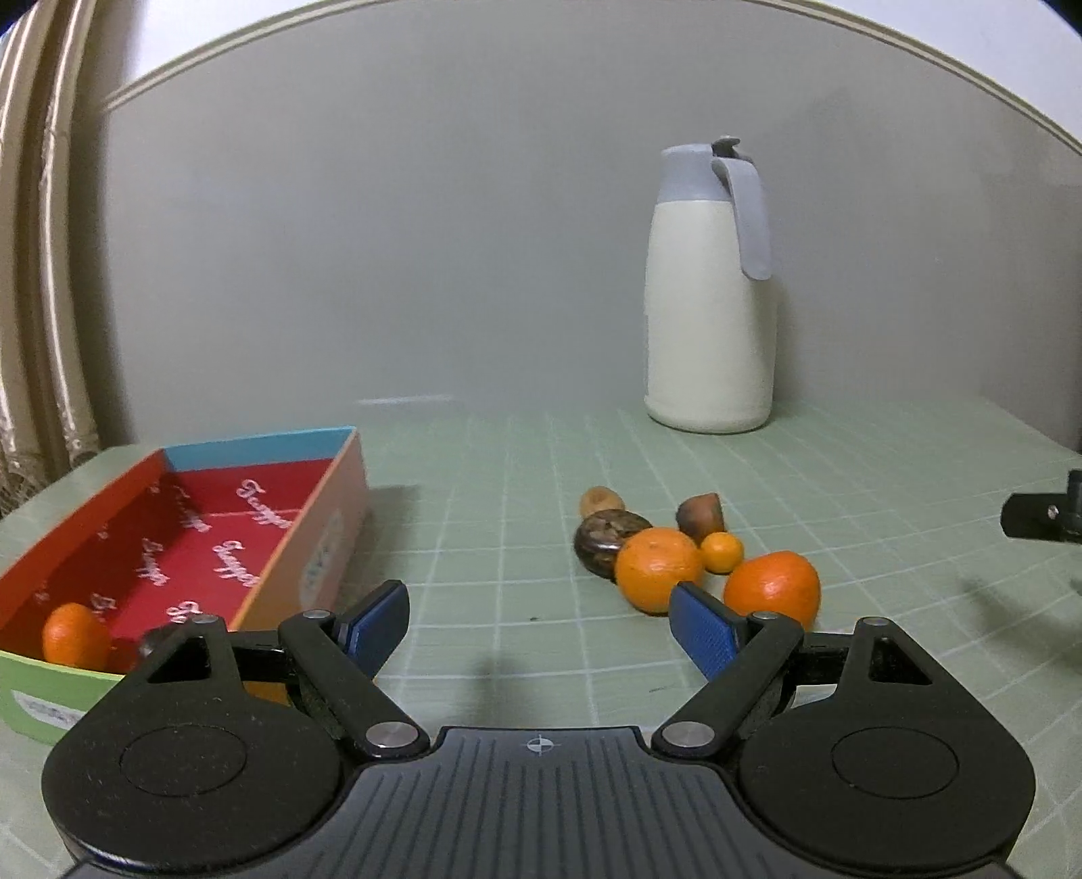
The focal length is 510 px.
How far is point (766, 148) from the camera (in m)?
0.458
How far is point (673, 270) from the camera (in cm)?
40.5
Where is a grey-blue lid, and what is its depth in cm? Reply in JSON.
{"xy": [688, 176], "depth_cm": 37.3}
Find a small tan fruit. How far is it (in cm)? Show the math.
Location: (600, 501)
Opposite edges: (579, 505), (619, 495)
Apparent size = √((619 - 579)² + (505 - 495)²) = 41 px
True size ≈ 2.3 cm
Depth = focal length · true size / apparent size = 510 · 2.3 / 41 = 28.6 cm
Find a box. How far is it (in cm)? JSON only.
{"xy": [284, 562], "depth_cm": 17.4}
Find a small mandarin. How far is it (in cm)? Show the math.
Location: (721, 551)
Opposite edges: (721, 531), (721, 574)
Apparent size = 574 - 531 = 43 px
True size ≈ 2.1 cm
Depth = focal length · true size / apparent size = 510 · 2.1 / 43 = 24.9 cm
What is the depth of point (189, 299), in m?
0.516
